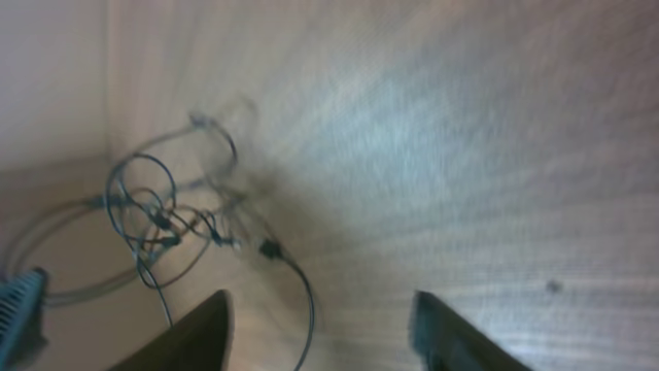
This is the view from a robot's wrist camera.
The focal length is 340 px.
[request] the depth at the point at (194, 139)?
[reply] 39.8 centimeters
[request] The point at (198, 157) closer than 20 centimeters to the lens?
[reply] No
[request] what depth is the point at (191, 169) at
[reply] 43.8 centimeters
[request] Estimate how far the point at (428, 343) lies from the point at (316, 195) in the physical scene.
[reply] 17.0 centimeters
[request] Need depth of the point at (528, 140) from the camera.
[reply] 13.0 centimeters
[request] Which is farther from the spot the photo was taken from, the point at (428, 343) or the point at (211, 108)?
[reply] The point at (211, 108)
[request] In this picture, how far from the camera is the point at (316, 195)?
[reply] 24.6 centimeters
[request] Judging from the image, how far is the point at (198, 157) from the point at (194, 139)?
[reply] 2.2 centimeters
